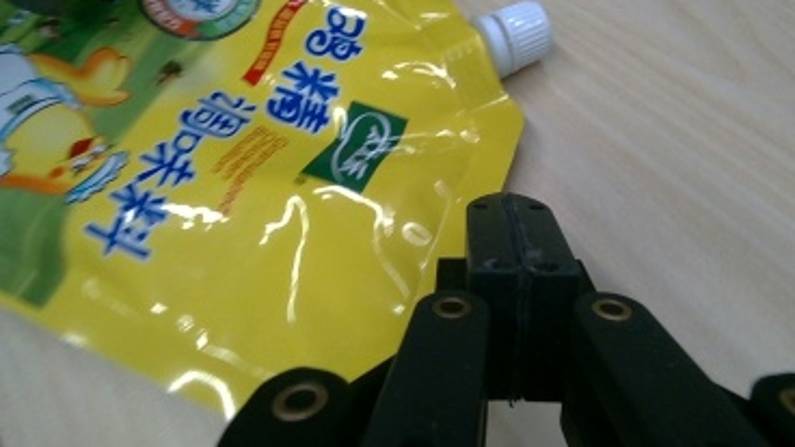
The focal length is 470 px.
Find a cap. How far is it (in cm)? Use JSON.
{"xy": [519, 33], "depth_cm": 14.9}
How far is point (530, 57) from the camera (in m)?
0.156
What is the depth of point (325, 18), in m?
0.158
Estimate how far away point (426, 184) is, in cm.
13.4
